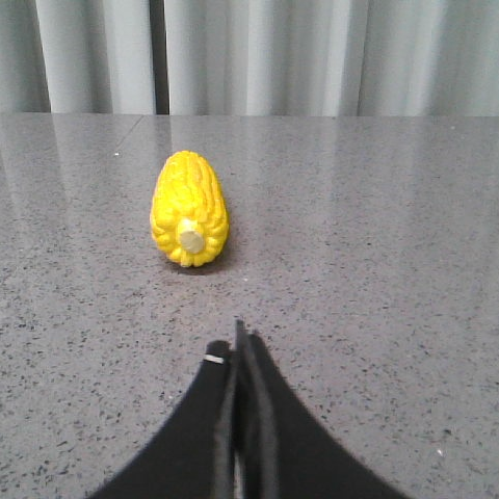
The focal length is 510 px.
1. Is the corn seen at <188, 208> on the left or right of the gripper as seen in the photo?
Left, that's it.
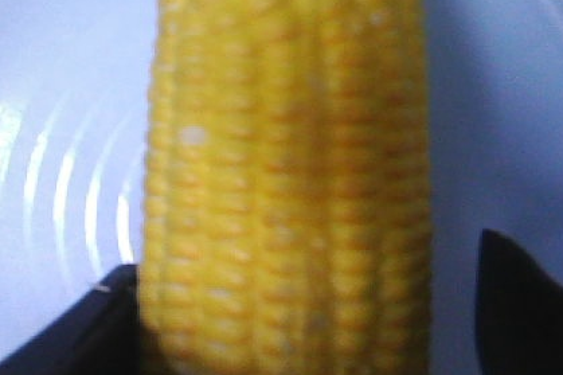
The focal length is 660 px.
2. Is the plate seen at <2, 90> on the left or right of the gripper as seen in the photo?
Left, that's it.
